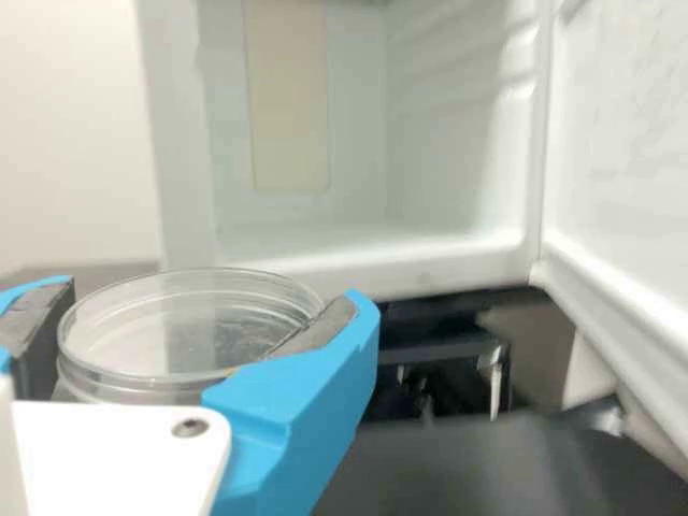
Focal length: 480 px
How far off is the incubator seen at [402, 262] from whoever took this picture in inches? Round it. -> about 15 inches
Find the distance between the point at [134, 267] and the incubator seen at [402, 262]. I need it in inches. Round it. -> about 24 inches
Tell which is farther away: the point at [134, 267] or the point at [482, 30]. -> the point at [134, 267]
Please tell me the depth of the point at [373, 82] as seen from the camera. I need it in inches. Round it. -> about 24 inches
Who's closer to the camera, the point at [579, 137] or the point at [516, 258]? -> the point at [579, 137]
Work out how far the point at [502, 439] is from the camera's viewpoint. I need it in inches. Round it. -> about 10 inches
